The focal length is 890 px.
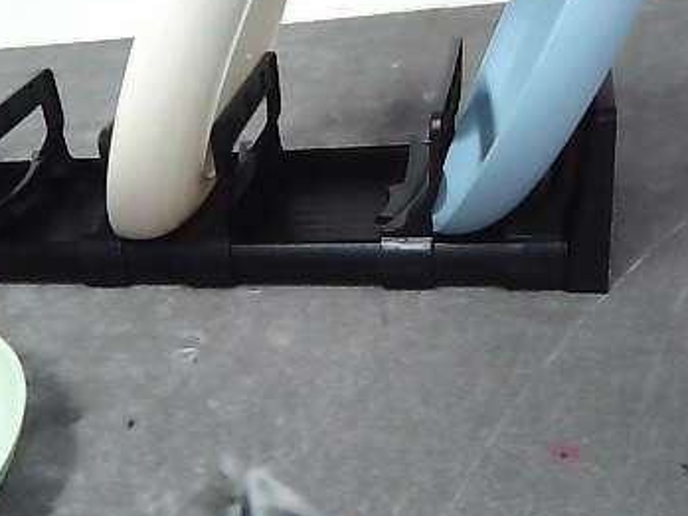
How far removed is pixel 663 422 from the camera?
31.1 cm

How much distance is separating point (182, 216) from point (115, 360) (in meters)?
0.076

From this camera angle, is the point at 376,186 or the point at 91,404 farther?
the point at 376,186

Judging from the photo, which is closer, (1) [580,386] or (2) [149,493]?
(2) [149,493]

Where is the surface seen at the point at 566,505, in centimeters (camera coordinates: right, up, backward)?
(6.9, -7.7, -28.3)

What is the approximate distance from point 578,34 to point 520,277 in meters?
0.120

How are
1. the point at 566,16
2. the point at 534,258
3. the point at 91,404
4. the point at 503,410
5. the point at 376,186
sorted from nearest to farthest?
the point at 566,16 → the point at 503,410 → the point at 91,404 → the point at 534,258 → the point at 376,186

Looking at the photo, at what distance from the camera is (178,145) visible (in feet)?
1.196

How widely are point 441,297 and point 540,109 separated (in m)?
0.102

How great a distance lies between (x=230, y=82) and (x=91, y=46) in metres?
0.458

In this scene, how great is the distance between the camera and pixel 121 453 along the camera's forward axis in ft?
1.059

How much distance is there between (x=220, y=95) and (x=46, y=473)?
17.1cm

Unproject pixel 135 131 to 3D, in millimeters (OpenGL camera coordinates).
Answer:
(-82, 50, -348)

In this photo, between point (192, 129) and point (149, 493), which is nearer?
point (149, 493)

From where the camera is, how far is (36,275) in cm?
43.9

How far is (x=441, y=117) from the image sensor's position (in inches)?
16.32

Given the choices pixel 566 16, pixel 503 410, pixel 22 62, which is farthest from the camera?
pixel 22 62

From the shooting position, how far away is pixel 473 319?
37.6 cm

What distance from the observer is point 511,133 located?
1.092 ft

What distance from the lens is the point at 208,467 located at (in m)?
0.312

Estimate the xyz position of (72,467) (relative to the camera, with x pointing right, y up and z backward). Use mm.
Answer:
(-101, -78, -319)

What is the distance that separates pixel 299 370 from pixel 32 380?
11.7 cm

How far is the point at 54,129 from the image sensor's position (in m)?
0.507
